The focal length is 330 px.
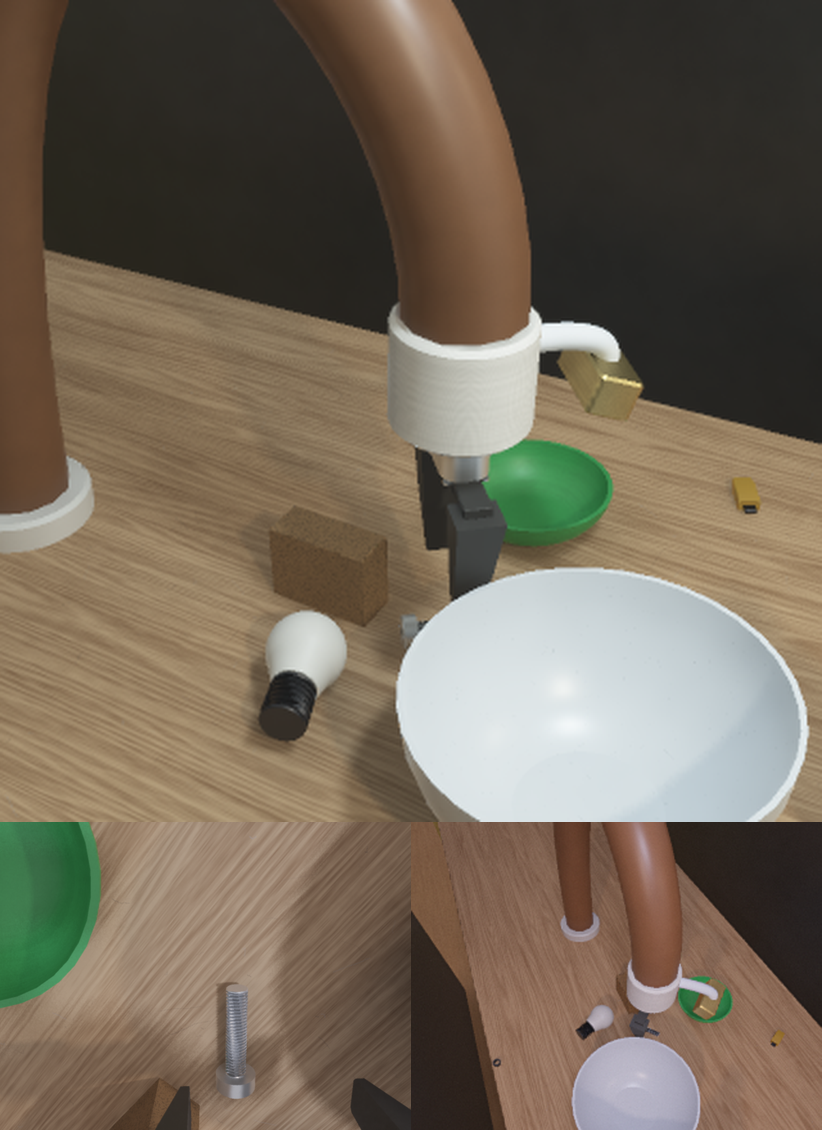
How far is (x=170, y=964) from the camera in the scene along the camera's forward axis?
0.15m

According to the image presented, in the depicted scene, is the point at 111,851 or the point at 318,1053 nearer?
the point at 111,851

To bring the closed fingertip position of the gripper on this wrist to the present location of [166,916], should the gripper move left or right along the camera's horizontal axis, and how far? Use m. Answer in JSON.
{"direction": "left", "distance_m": 0.040}

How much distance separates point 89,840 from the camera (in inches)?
4.18

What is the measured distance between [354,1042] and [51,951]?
146mm

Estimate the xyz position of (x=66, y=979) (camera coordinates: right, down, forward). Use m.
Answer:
(-0.065, 0.001, 0.154)

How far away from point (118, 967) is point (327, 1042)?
0.11 m

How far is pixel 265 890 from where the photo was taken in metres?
0.14

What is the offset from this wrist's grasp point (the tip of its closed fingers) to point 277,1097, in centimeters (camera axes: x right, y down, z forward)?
(1.5, 2.2, 6.0)

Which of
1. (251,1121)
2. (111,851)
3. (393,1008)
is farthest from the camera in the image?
(251,1121)

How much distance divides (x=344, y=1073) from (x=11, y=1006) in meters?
0.17

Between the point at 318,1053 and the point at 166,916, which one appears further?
the point at 318,1053

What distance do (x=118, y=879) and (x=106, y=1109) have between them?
0.12 m

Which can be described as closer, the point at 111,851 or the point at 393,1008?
the point at 111,851

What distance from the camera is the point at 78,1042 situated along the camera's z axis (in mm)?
165

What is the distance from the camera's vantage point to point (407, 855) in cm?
13.5

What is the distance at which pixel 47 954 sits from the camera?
0.14 meters

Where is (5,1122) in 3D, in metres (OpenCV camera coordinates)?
(-0.110, 0.081, 0.183)

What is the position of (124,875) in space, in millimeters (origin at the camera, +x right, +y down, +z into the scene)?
(-34, -42, 138)

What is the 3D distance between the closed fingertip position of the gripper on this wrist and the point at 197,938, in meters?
0.07

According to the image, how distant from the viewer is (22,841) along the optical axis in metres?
0.13

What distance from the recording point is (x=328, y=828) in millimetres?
132

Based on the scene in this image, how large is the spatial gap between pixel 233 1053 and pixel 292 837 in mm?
95

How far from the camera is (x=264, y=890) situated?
5.51 inches

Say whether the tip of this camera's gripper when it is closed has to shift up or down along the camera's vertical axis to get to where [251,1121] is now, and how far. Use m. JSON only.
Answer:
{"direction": "down", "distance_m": 0.037}

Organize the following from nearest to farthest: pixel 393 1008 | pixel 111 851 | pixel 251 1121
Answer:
pixel 111 851, pixel 393 1008, pixel 251 1121

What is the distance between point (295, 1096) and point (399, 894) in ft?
0.36
